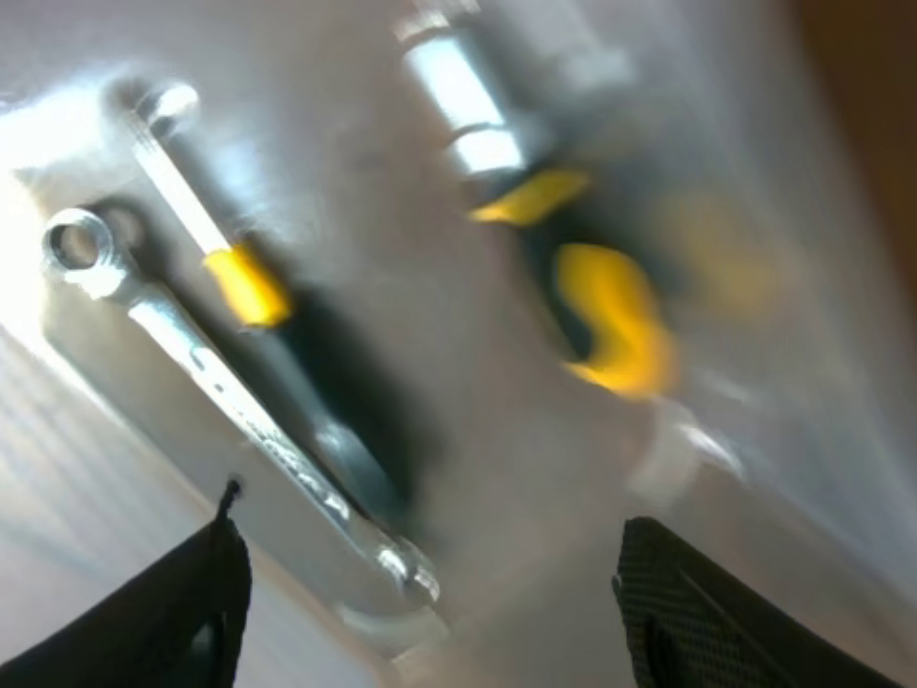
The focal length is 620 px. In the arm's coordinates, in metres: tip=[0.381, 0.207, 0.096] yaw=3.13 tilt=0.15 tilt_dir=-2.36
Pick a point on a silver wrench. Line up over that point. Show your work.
Silver wrench: pixel (106, 276)
Where the gripper would land: (396, 344)
Gap right in the image ≈ -0.083 m
Gap up in the image ≈ 0.025 m
Image right, in the arm's axes = (cos(yaw), sin(yaw)) = (cos(3.13), sin(3.13)) = (-1.000, 0.012)
Image up, in the arm's axes = (-sin(yaw), cos(yaw)) = (-0.012, -1.000)
Move = gap right * image right + gap up * image up = -0.083 * (-1.000, 0.012) + 0.025 * (-0.012, -1.000) = (0.083, -0.026) m
Target = tip + move = (0.381, 0.207) + (0.083, -0.026) = (0.464, 0.181) m
Length of the move = sqrt(0.083^2 + (-0.026)^2) = 0.087 m
Lined up already (within 0.02 m)? 0.087 >= 0.02, so no
